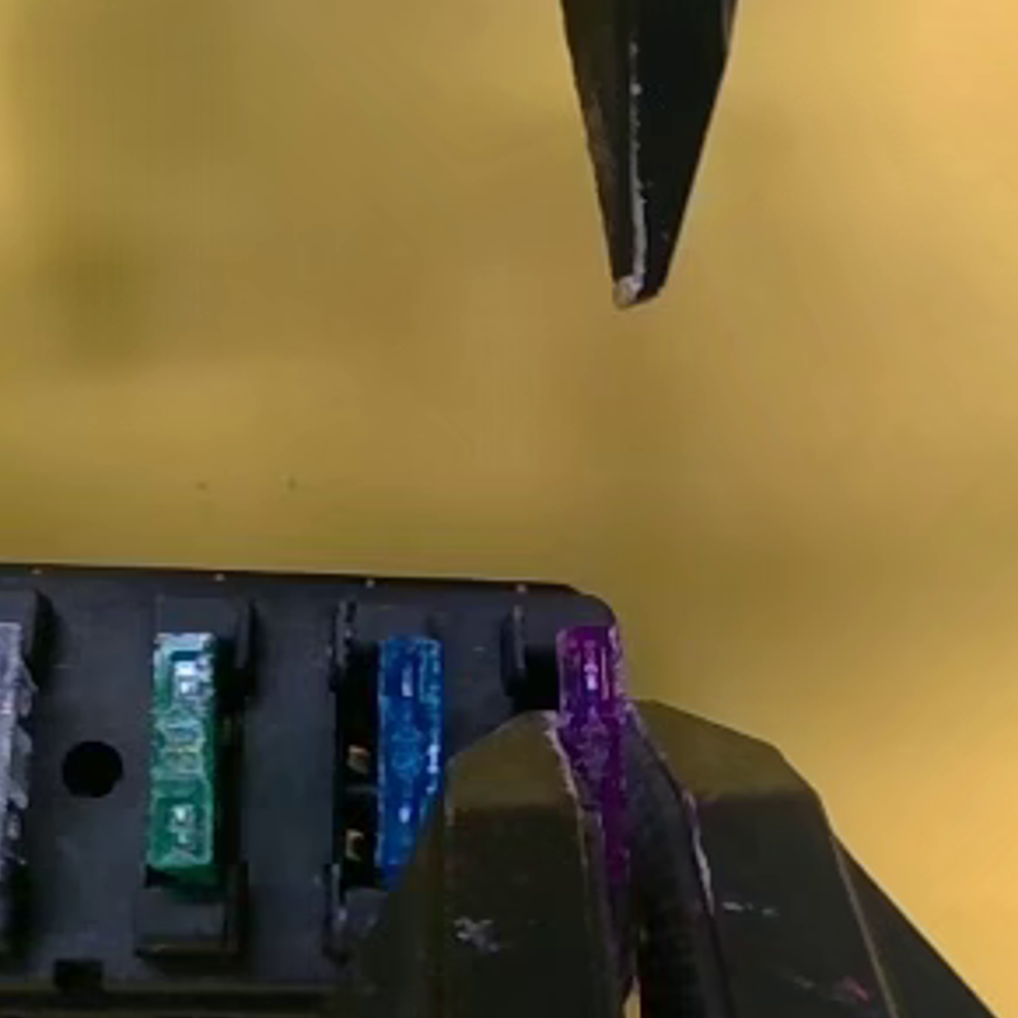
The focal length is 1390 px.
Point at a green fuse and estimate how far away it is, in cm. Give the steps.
Position in the image: (180, 813)
Edges: (183, 634), (183, 883)
Apparent size = 883 - 634 = 249 px
Physical size ~ 1.9 cm
Depth = focal length * physical size / apparent size = 1390 * 1.9 / 249 = 10.6 cm
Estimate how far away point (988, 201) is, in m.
0.17
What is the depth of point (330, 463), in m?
0.15
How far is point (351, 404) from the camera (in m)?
0.15
